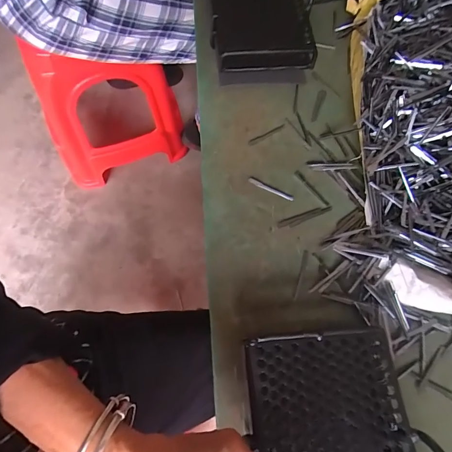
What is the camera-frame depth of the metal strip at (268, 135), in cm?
55.0
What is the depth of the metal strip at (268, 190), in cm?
49.5
